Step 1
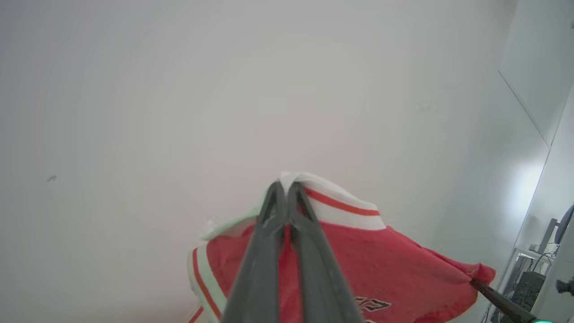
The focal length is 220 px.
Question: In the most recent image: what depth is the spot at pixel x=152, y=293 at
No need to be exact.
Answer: approximately 30 centimetres

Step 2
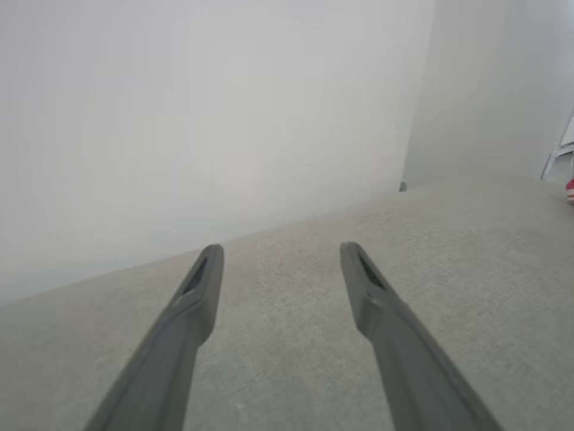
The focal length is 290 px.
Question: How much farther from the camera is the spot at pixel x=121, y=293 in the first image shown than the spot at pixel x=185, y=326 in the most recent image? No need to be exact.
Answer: 22 centimetres

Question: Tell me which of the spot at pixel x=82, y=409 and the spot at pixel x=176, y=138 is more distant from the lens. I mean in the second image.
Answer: the spot at pixel x=176, y=138

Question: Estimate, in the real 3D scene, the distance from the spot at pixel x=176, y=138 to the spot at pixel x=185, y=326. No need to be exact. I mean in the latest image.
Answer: approximately 40 centimetres

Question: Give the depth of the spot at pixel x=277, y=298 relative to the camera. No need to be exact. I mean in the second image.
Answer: approximately 26 centimetres

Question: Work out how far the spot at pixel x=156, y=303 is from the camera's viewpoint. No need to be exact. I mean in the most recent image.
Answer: approximately 27 centimetres

